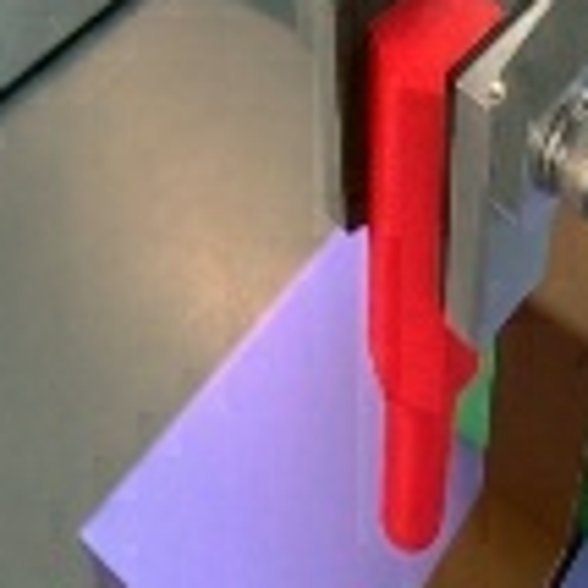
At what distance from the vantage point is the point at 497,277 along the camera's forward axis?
139 millimetres

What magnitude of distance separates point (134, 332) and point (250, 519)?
13.9 centimetres

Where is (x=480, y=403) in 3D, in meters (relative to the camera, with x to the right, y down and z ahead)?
(0.060, 0.027, 0.272)

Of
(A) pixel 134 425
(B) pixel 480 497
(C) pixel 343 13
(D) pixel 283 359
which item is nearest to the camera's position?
(C) pixel 343 13

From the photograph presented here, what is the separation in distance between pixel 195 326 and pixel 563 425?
209 mm

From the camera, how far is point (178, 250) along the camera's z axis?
0.423m

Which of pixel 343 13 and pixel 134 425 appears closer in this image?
pixel 343 13

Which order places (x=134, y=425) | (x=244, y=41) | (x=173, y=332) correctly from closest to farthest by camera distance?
(x=134, y=425), (x=173, y=332), (x=244, y=41)

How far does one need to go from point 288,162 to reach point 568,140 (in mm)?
342

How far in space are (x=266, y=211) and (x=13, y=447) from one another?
145mm

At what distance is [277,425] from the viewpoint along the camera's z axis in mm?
296

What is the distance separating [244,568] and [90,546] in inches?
2.00

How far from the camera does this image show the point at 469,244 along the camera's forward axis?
13.5 centimetres

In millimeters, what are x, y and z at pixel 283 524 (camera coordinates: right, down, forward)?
(-3, 56, 275)

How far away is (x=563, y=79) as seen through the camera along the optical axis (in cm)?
11.0

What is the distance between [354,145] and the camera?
0.149 metres

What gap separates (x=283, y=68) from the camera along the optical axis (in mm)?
492

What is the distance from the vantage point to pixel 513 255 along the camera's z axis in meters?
0.138

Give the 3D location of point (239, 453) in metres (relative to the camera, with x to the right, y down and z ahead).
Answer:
(-0.018, 0.041, 0.291)

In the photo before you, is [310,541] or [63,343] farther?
[63,343]

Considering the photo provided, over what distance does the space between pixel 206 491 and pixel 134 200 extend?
0.188 m

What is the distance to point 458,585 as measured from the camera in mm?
246

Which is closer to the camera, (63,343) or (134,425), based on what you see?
(134,425)
